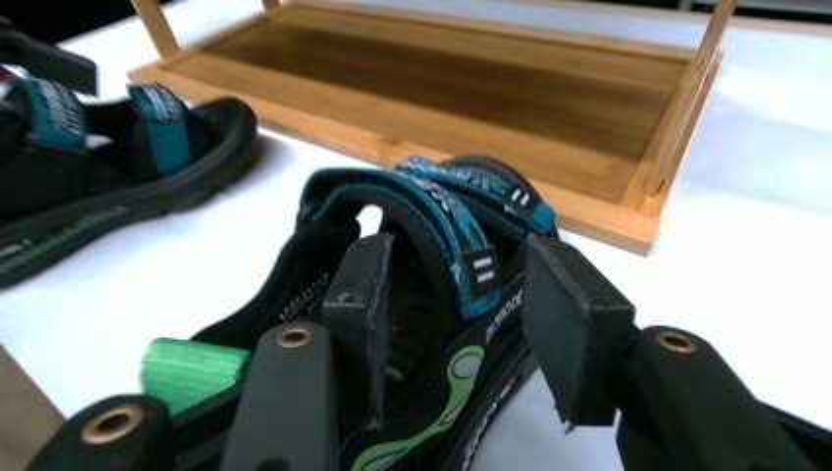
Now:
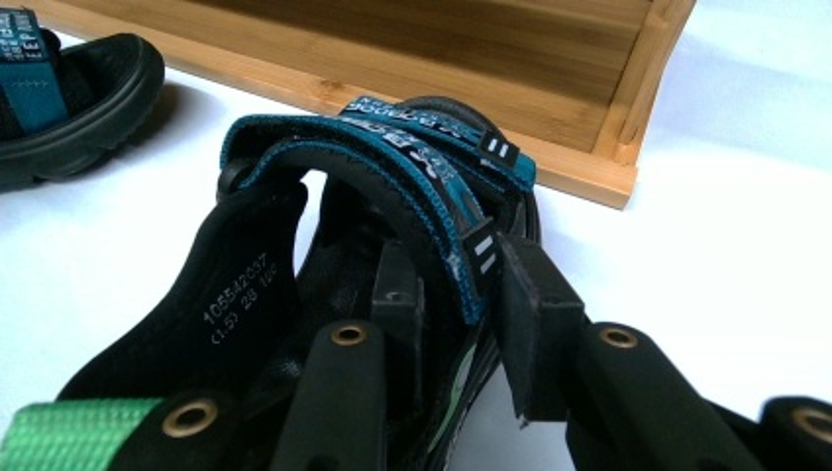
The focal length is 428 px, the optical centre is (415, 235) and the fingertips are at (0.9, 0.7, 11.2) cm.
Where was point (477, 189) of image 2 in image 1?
[500, 229]
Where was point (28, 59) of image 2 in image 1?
[171, 120]
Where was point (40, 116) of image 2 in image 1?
[171, 163]
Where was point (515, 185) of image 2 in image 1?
[532, 228]
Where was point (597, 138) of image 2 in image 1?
[625, 190]
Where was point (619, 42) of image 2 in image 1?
[652, 103]
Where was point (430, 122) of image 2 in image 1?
[465, 176]
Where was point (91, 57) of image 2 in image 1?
[199, 117]
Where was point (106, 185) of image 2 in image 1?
[212, 214]
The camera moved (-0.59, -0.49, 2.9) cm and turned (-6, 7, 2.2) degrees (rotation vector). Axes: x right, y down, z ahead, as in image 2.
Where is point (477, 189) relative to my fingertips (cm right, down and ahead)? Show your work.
Same point in image 1: (500, 229)
Lens distortion: small
Without the rotation = (500, 229) rotated by (6, -7, -2.2) degrees = (446, 182)
Parallax in x = 446 - 477 = -31 px
Pixels from centre = 446 - 415 = 31 px
Depth = (focal length * move right - pixels from centre * move ahead) / parallax = (428 * (-0.59) - 31 * 2.9) / (-31) = (-252.52 - 89.9) / (-31) = -342.42 / (-31) = 11.0 cm
Right of the camera = (x - centre x) * depth / focal length = (477 - 415) * 11.0 / 428 = 1.6 cm
Down from the camera = (y - centre y) * depth / focal length = (189 - 235) * 11.0 / 428 = -1.2 cm
From the fingertips = (right, down, depth) - fingertips = (1.6, -1.2, 11.0) - (0.9, 0.7, 11.2) = (0.7, -1.9, -0.2) cm
If I closed now, would that point be between the fingertips? no
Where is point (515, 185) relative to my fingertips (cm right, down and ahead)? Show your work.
Same point in image 1: (532, 228)
Lens distortion: small
Without the rotation = (532, 228) rotated by (6, -7, -2.2) degrees = (477, 180)
Parallax in x = 477 - 515 = -38 px
Pixels from centre = 477 - 415 = 62 px
Depth = (focal length * move right - pixels from centre * move ahead) / parallax = (428 * (-0.59) - 62 * 2.9) / (-38) = (-252.52 - 179.8) / (-38) = -432.32 / (-38) = 11.4 cm
Right of the camera = (x - centre x) * depth / focal length = (515 - 415) * 11.4 / 428 = 2.7 cm
Down from the camera = (y - centre y) * depth / focal length = (185 - 235) * 11.4 / 428 = -1.3 cm
From the fingertips = (right, down, depth) - fingertips = (2.7, -1.3, 11.4) - (0.9, 0.7, 11.2) = (1.8, -2.0, 0.2) cm
If I closed now, would that point be between the fingertips? no
